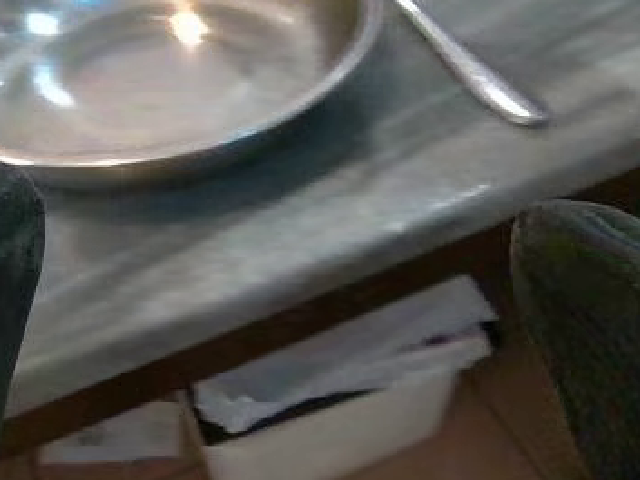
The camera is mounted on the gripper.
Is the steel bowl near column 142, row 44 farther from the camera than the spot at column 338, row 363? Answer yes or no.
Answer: No.
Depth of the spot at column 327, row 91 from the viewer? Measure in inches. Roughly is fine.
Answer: 9 in.
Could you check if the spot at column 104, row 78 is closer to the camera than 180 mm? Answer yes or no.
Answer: No.
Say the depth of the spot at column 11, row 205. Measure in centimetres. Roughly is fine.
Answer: 9 cm.
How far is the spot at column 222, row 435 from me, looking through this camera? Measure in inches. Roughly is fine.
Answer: 29 in.
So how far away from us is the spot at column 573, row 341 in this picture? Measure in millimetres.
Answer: 90 mm.
